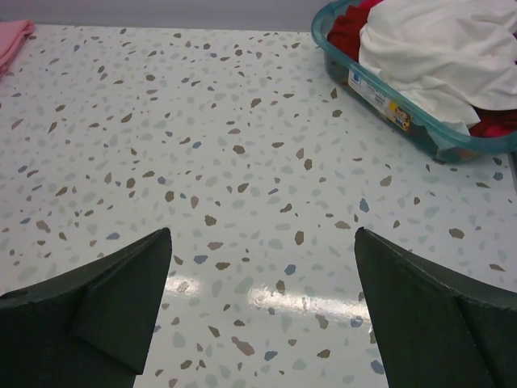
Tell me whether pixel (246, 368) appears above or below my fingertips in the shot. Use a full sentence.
In the shot, pixel (246, 368) is below the fingertips.
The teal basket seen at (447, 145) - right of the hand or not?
yes
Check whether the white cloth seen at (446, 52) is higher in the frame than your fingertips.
Yes.
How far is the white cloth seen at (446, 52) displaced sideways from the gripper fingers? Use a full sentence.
The arm's lateral step to align the jaws with the white cloth is 22.5 centimeters to the right.
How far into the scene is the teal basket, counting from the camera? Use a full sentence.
Seen from the camera, the teal basket lies at a depth of 42.9 centimeters.
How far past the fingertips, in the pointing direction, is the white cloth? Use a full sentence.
Along the gripper's pointing direction, the white cloth lies ahead of the fingertips by 30.6 centimeters.
